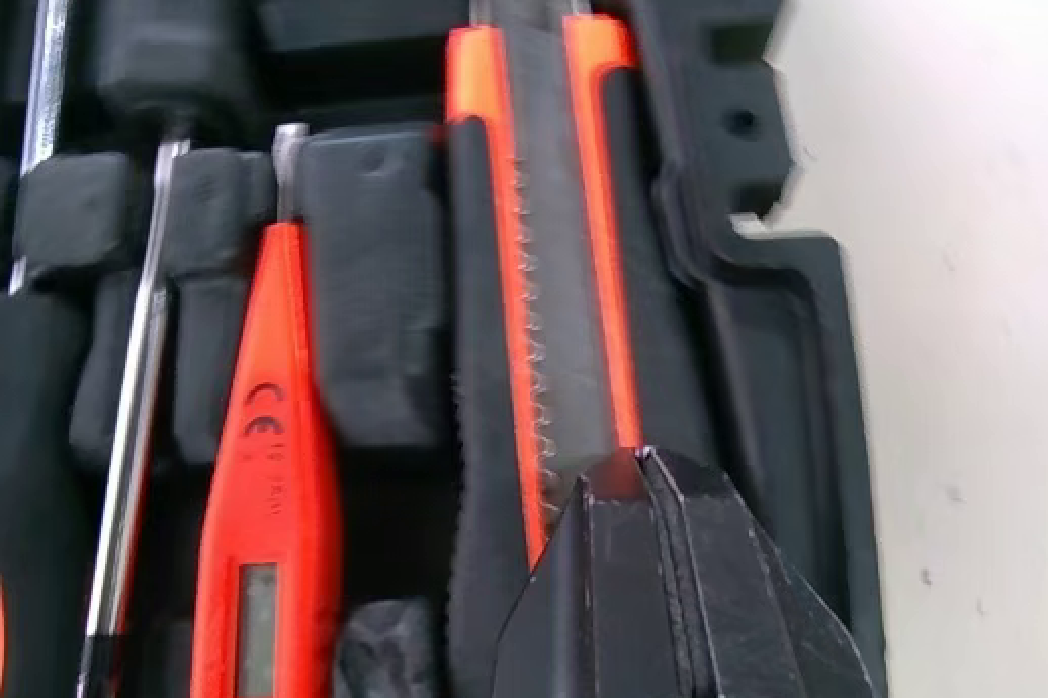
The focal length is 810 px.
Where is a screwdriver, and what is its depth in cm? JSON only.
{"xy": [270, 535], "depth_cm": 10.6}
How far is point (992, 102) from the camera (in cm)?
14.3
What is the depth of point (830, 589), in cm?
9.6
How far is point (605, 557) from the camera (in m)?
0.071
